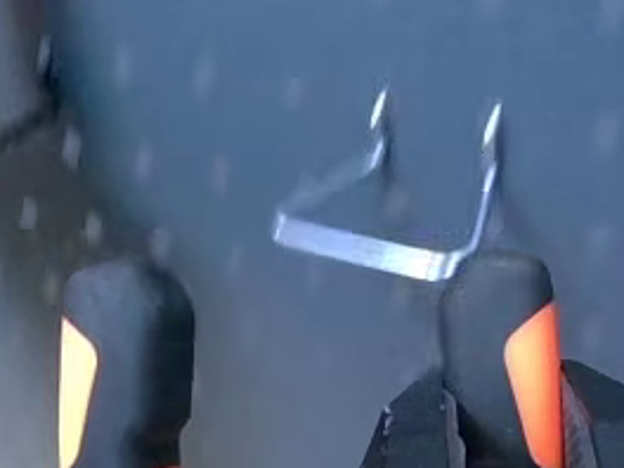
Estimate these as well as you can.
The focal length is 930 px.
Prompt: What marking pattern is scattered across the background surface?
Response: Pale, blurry specks

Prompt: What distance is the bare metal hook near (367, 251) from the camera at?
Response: 0.235 meters

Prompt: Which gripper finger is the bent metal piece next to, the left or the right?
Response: The bent metal piece is next to the tip of the right gripper finger.

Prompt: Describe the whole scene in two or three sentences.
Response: A bent, shiny metal piece with two upturned ends is seen against a dark blue-grey surface. Two dark gripper fingers with orange patches reach in from the bottom of the view. The left side of the background is darker and blurry.

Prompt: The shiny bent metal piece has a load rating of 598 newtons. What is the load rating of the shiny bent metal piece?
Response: The shiny bent metal piece has a load rating of 598 newtons.

